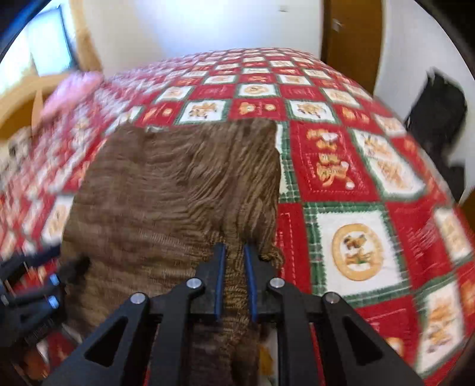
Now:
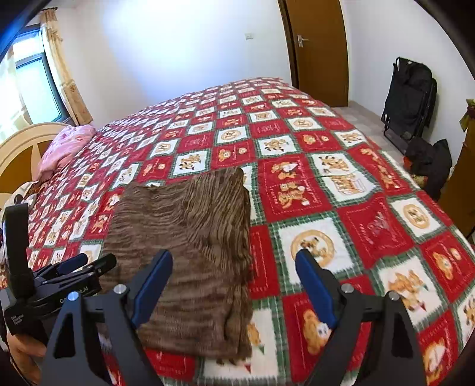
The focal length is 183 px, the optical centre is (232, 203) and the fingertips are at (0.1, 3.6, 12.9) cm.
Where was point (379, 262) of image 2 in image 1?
[429, 283]
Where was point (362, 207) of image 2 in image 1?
[411, 207]
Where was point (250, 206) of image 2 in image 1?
[280, 174]
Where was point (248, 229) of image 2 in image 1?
[276, 206]
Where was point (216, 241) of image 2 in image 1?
[234, 228]
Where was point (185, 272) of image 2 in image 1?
[179, 264]
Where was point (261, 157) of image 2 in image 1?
[294, 118]
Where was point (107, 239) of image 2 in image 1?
[78, 191]
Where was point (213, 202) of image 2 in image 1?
[233, 160]
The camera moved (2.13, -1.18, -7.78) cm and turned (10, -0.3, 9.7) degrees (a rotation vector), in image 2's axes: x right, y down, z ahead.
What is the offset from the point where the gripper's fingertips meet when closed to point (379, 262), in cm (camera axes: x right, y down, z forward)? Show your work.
Match in image 1: (429, 283)
Lens distortion: too large to triangulate
Depth by eye ≈ 14.0 cm
Right of the camera ≈ 15.8 cm
Down from the camera ≈ 6.4 cm
Offset = (right, down, depth) - fingertips = (15.8, 6.4, 14.0) - (0.1, 3.6, 12.9) = (15.7, 2.8, 1.1) cm
Is that point where the fingertips would close? no
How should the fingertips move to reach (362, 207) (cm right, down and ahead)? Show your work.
Match in image 1: (411, 207)
Lens distortion: too large to triangulate
Depth by eye ≈ 20.8 cm
Right of the camera ≈ 18.2 cm
Down from the camera ≈ 0.6 cm
Offset = (right, down, depth) - fingertips = (18.2, 0.6, 20.8) - (0.1, 3.6, 12.9) = (18.1, -3.0, 7.9) cm
Is that point where the fingertips would close? no
